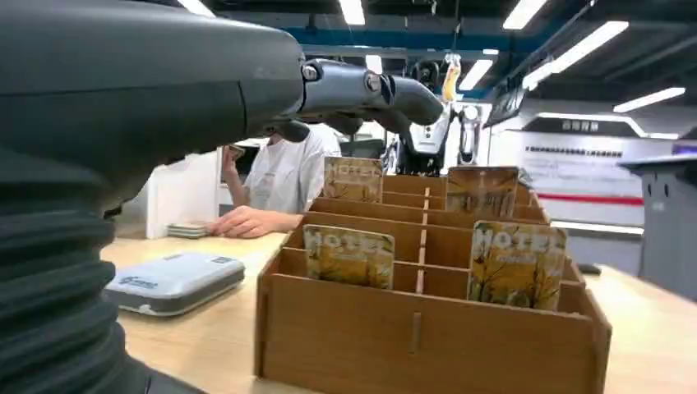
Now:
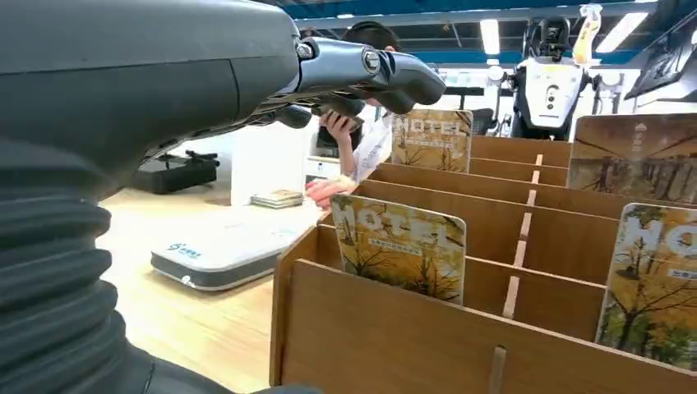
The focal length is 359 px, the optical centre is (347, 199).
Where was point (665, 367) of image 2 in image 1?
[500, 307]
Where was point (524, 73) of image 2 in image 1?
hidden
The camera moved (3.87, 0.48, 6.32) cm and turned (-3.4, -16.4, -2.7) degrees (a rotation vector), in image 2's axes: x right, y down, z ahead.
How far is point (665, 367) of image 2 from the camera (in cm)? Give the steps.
Match in image 1: (500, 307)
Lens distortion: small
With the camera's turn undone = (500, 307) rotated by (3.4, 16.4, 2.7) degrees = (632, 313)
Disparity in y = 313 - 367 = -54 px
Pixels from centre = 313 - 199 = 114 px
Depth = (focal length * move down - pixels from centre * move ahead) / disparity = (359 * 0.48 - 114 * 6.32) / (-54) = (172.32 - 720.48) / (-54) = -548.16 / (-54) = 10.2 cm
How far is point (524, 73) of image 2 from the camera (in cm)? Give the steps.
Match in image 1: hidden, so can't triangulate
Depth by eye: about 146.6 cm
